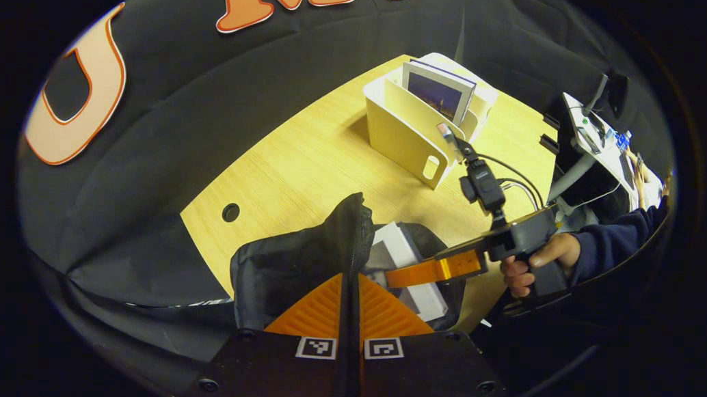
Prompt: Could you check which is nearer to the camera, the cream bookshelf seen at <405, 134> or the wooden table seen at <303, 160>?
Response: cream bookshelf

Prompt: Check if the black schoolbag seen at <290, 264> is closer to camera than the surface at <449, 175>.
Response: Yes.

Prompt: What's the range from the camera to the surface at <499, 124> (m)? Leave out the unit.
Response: 0.567

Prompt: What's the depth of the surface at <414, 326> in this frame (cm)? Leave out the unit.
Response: 8.3

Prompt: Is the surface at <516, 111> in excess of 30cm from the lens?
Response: Yes.

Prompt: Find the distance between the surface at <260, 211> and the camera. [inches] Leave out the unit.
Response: 19.5

